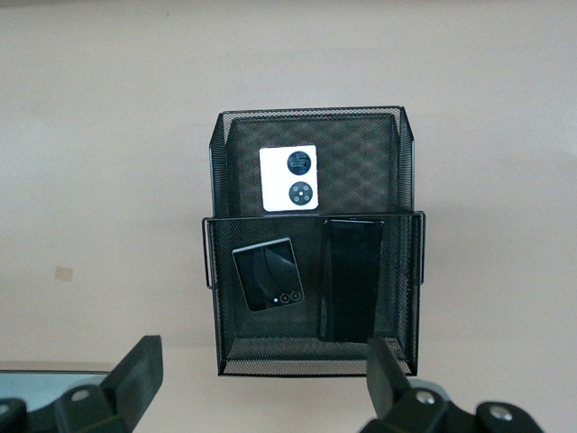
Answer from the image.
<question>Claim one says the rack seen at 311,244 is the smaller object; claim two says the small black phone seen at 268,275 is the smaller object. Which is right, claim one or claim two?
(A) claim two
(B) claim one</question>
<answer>A</answer>
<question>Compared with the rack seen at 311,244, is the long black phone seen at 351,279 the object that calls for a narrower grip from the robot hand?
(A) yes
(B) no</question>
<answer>A</answer>
